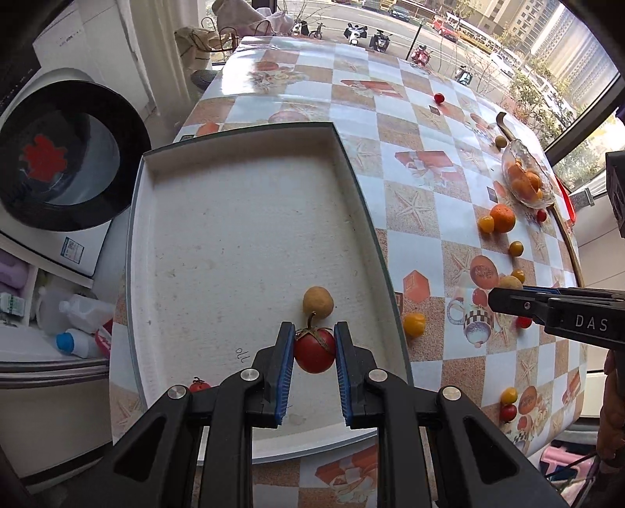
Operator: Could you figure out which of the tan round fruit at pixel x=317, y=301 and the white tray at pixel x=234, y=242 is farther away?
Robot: The white tray
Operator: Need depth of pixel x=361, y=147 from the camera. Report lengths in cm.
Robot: 26cm
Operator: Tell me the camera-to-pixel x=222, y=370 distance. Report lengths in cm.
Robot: 17cm
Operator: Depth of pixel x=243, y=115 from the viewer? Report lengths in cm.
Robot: 26cm
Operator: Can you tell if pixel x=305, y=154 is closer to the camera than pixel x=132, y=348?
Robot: No
